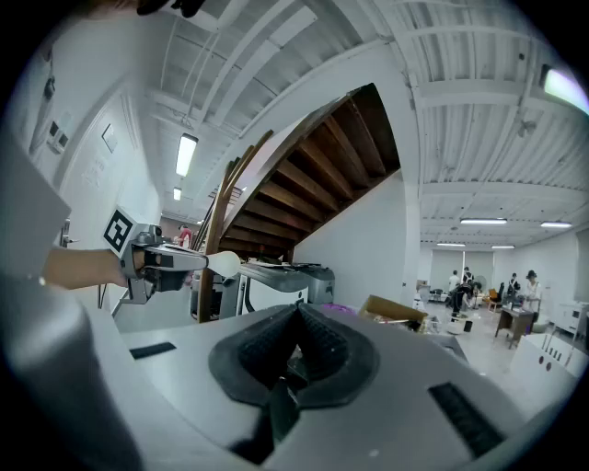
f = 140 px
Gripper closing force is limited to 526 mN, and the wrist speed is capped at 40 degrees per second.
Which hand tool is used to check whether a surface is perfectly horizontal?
A spirit level
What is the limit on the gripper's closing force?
526 mN
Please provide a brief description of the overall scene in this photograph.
A wide, fisheye view looks past the dark jaws of a gripper into a bright interior with white walls and a white ceiling. The underside of a flight of steps rises in the middle, and an arm with a device bearing a black-and-white square marker reaches in from the left. Several people are visible in the background on the right, near tables and equipment.
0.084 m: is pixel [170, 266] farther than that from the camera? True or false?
true
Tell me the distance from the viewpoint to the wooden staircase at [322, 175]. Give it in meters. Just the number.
1.41
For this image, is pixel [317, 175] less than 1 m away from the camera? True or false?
false
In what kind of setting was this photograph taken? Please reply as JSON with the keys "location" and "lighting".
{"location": "indoor workspace", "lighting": "bright ceiling lights"}
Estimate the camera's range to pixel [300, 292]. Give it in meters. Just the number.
1.05
